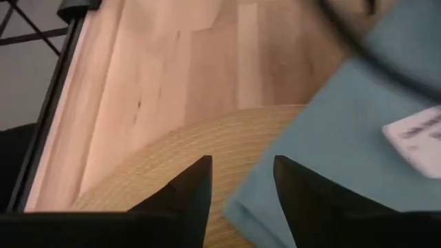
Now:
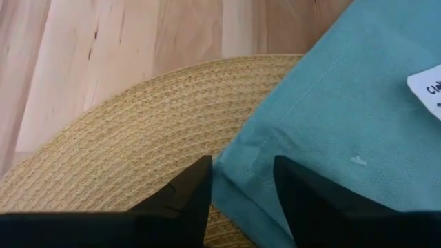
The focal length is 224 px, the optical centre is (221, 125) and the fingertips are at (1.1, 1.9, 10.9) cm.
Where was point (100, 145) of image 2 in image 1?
[146, 177]
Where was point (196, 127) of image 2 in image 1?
[218, 163]
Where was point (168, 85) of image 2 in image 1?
[196, 130]
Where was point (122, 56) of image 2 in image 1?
[160, 115]
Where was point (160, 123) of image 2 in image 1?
[191, 160]
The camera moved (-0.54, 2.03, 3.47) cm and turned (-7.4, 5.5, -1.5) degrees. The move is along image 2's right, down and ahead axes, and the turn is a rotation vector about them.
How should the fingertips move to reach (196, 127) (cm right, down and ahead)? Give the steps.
In image 1: (218, 163)
Lens distortion: small
Corrected for the turn = (218, 163) rotated by (7.4, -5.5, 1.5) degrees = (196, 133)
Disparity in y = 133 - 127 = 6 px, too small to triangulate
Estimated depth ≈ 11.5 cm
Right of the camera = (x - centre x) * depth / focal length = (196 - 221) * 11.5 / 224 = -1.3 cm
Down from the camera = (y - centre y) * depth / focal length = (127 - 125) * 11.5 / 224 = 0.1 cm
From the fingertips = (right, down, depth) - fingertips = (-1.3, 0.1, 11.5) - (1.1, 1.9, 10.9) = (-2.4, -1.8, 0.6) cm
Would closing now pinch that exact spot? maybe
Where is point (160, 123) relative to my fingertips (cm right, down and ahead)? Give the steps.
In image 1: (191, 160)
Lens distortion: small
Corrected for the turn = (191, 160) rotated by (7.4, -5.5, 1.5) degrees = (169, 130)
Disparity in x = 169 - 160 = 9 px, too small to triangulate
Estimated depth ≈ 11.9 cm
Right of the camera = (x - centre x) * depth / focal length = (160 - 221) * 11.9 / 224 = -3.2 cm
Down from the camera = (y - centre y) * depth / focal length = (123 - 125) * 11.9 / 224 = -0.1 cm
From the fingertips = (right, down, depth) - fingertips = (-3.2, -0.1, 11.9) - (1.1, 1.9, 10.9) = (-4.3, -2.0, 1.0) cm
Would closing now pinch that exact spot? no
